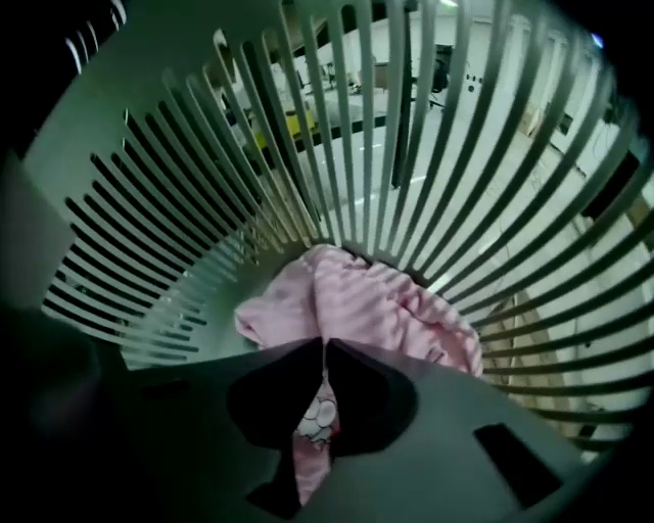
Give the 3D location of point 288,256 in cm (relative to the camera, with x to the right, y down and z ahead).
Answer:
(-5.3, -0.6, 20.0)

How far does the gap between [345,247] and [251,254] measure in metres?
0.118

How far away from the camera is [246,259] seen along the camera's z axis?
18.4 centimetres

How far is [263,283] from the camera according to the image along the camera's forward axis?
208mm

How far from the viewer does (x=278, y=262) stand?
20.2 centimetres

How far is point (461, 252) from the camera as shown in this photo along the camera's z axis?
0.078 metres

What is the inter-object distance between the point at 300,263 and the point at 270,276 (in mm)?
55

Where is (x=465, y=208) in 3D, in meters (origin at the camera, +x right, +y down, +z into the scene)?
(0.070, -0.027, 0.062)

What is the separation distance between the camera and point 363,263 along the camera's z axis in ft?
0.536

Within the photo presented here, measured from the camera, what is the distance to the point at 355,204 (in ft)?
0.392

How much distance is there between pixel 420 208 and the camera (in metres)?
0.086

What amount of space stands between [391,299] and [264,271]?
0.164m

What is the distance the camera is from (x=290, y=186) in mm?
119

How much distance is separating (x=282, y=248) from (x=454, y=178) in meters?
0.182

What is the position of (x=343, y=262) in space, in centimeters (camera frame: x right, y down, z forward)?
(1.6, 0.1, 16.2)

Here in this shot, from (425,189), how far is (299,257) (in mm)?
155

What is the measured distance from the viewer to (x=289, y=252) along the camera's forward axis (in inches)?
7.73
